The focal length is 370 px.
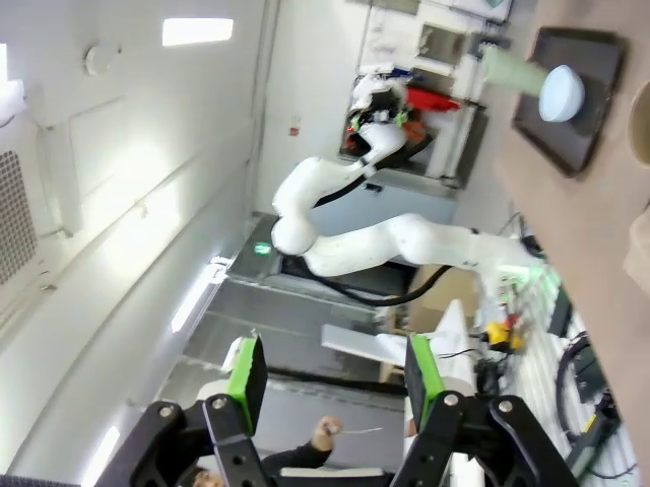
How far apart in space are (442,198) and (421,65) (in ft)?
5.165

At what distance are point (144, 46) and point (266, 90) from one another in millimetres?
2445

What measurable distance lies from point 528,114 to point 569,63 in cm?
20.3

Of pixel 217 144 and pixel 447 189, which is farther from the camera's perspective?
pixel 447 189

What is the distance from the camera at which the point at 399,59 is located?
3.654 metres

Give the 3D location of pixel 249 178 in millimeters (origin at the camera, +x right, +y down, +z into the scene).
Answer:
(-982, -895, 4372)

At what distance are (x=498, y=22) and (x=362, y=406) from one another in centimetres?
412.5

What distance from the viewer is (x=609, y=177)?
1.500 feet

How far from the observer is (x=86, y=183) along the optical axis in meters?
1.630

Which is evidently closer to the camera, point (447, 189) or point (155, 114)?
point (155, 114)

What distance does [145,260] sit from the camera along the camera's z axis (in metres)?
2.386

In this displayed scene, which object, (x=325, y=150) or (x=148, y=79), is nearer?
(x=148, y=79)

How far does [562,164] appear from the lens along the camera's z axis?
592mm

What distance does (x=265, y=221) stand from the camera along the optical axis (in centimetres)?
504.0

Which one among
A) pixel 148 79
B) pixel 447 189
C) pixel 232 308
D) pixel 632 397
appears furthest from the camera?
pixel 447 189

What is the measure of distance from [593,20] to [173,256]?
9.830 feet

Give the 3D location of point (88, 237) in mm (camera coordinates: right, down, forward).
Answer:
(-1332, -74, 1738)

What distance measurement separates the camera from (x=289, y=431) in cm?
282.3

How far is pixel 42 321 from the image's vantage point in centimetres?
141.4

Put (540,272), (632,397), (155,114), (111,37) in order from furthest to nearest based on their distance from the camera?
1. (155,114)
2. (111,37)
3. (540,272)
4. (632,397)

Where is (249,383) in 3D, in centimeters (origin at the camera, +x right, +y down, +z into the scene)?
(-2.8, 4.6, 12.0)

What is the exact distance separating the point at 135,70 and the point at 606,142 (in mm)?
2236

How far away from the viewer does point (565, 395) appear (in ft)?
2.055
